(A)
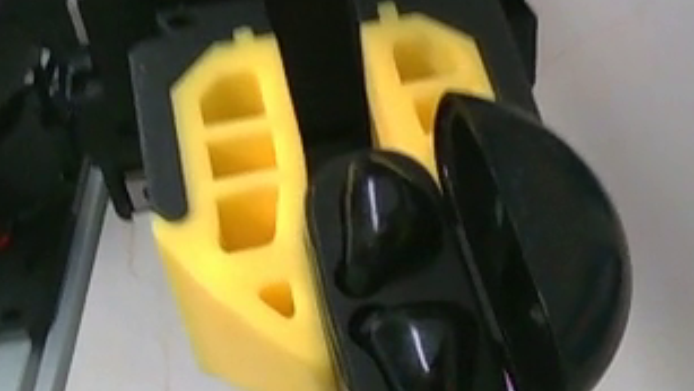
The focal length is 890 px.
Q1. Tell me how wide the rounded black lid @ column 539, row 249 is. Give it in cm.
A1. about 2.0 centimeters

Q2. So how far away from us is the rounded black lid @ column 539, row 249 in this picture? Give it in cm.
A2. about 10.8 centimeters

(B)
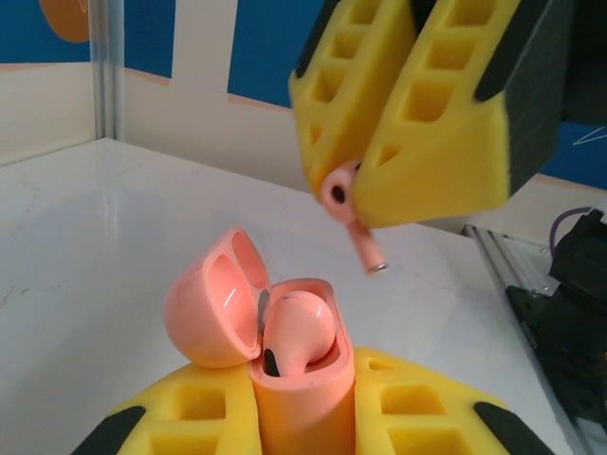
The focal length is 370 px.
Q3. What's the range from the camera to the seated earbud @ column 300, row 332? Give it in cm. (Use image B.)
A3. about 7.1 centimeters

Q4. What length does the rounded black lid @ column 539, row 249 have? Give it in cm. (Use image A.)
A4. about 3.9 centimeters

